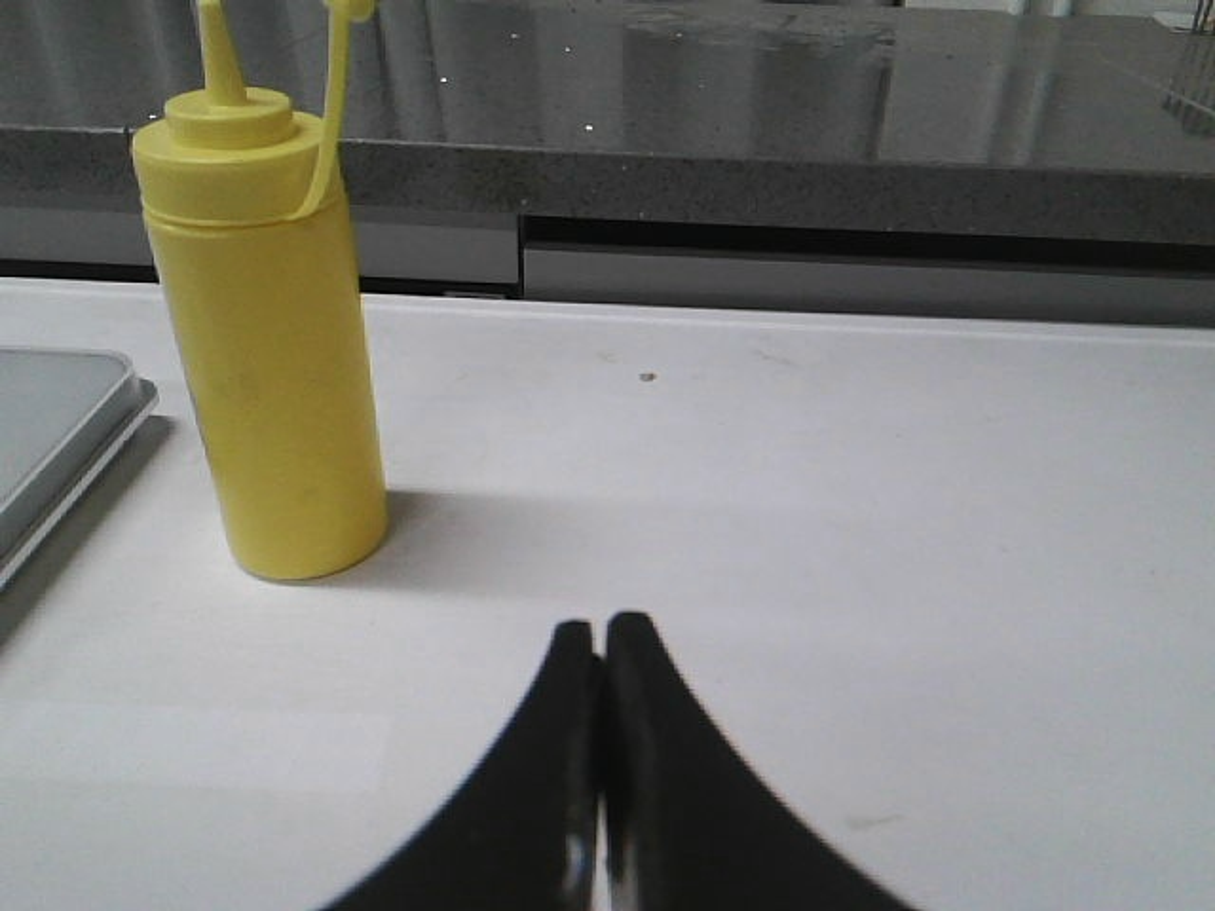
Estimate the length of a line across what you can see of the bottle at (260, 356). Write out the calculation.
True size ≈ 17.5 cm
Edge pixels: (253, 88), (266, 578)
Apparent size = √((266 − 253)² + (578 − 88)²) = 490 px
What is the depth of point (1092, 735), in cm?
30.6
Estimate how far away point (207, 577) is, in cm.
36.1
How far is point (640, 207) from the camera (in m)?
0.541
